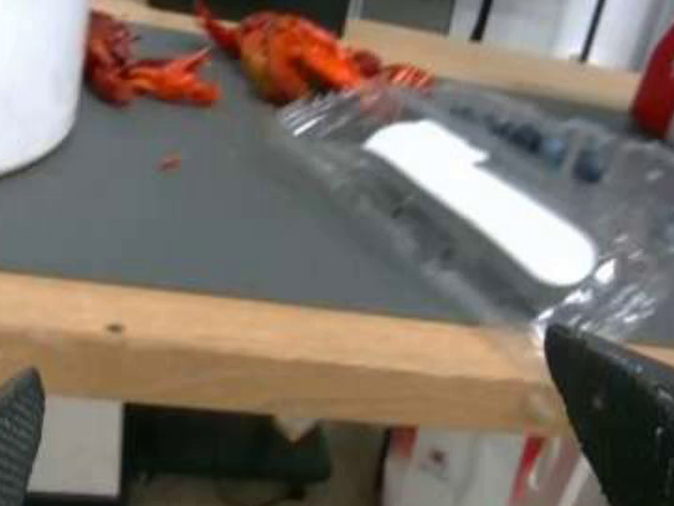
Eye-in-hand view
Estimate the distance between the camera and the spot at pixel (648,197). I'd estimate 39cm.
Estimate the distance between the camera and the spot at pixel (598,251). I'd estimate 30cm.
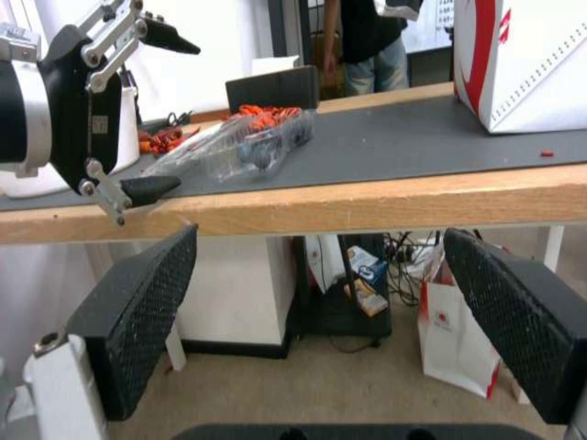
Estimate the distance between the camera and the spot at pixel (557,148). I'd estimate 26cm.
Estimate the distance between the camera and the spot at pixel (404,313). I'd estimate 129cm.
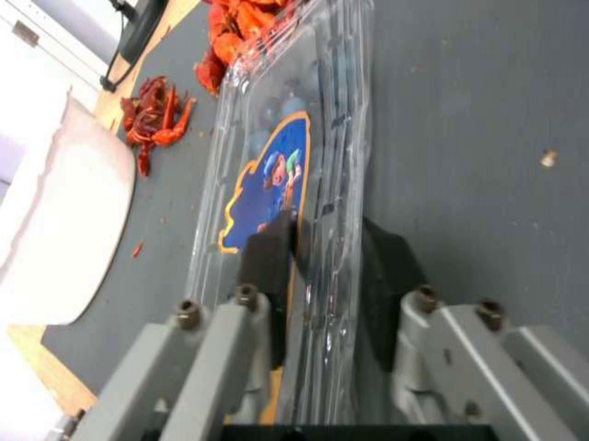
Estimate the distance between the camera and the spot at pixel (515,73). I'd estimate 12cm.
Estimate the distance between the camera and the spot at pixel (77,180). I'd estimate 30cm.
